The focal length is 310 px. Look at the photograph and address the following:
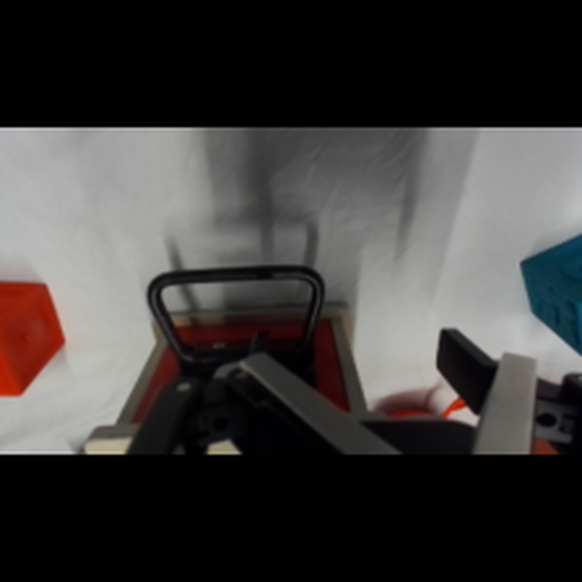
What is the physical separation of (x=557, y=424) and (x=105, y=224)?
0.830 ft

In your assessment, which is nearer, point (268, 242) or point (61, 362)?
point (268, 242)

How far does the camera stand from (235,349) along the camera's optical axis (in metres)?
0.204

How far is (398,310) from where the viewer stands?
0.256m

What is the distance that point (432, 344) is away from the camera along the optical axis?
27.6 centimetres

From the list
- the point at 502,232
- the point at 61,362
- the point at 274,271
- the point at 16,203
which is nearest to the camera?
the point at 274,271

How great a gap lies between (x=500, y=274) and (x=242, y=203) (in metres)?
0.202

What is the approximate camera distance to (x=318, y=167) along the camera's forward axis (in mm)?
198

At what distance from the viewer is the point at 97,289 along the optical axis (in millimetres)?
233

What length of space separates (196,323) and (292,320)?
7.4 centimetres

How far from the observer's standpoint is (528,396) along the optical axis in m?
0.087

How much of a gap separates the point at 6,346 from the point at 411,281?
282 mm

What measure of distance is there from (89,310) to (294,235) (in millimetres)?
169

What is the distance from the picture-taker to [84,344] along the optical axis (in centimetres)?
25.8

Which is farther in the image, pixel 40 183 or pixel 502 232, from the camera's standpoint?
pixel 502 232

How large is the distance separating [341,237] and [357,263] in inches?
0.96

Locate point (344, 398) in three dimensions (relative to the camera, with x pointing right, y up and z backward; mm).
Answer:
(30, -59, -179)

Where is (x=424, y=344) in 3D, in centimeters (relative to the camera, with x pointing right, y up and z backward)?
(11.6, -4.3, -27.5)

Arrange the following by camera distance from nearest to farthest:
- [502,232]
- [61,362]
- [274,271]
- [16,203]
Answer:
1. [274,271]
2. [16,203]
3. [502,232]
4. [61,362]

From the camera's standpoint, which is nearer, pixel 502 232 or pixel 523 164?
pixel 523 164

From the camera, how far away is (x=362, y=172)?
201 mm

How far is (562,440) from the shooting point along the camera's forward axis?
4.03 inches

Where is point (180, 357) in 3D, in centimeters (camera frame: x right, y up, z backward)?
(-7.0, -3.9, -19.6)
